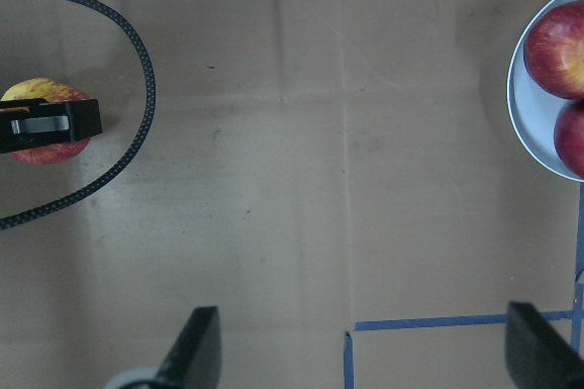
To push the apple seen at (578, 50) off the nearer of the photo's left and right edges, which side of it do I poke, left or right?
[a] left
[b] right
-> [a] left
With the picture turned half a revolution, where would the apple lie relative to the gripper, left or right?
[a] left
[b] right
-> [a] left
